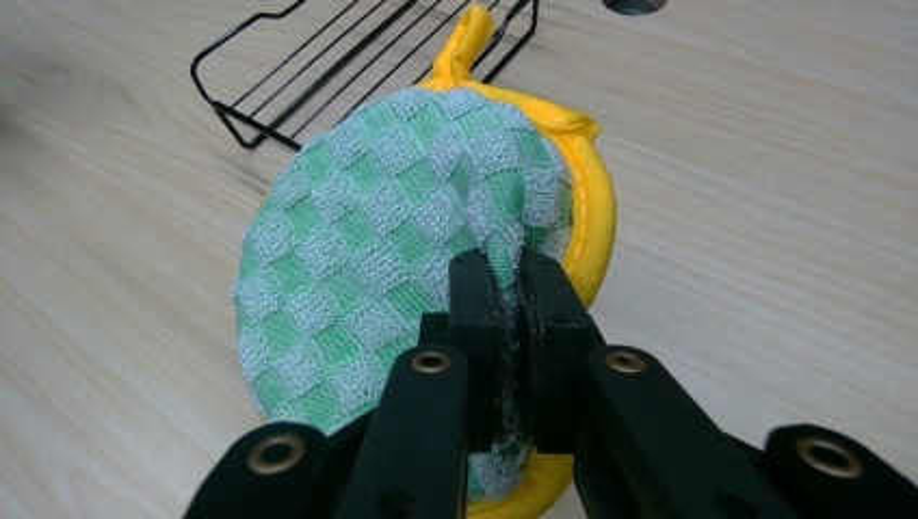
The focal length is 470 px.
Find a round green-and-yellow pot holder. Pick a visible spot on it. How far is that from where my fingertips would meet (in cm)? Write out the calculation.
Where the fingertips would meet: pixel (495, 286), depth ≈ 11.2 cm
Round green-and-yellow pot holder: pixel (399, 269), depth ≈ 12.0 cm
Forward = object depth - fingertip depth = 12.0 - 11.2 = 0.8 cm
Right of the fingertips ≈ -2.4 cm
Down from the fingertips ≈ -0.4 cm
Distance = √(forward² + right² + down²) = √(0.8² + (-2.4)² + (-0.4)²) = 2.6 cm
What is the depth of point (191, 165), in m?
0.315
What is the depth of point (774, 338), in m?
0.221
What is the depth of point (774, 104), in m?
0.290
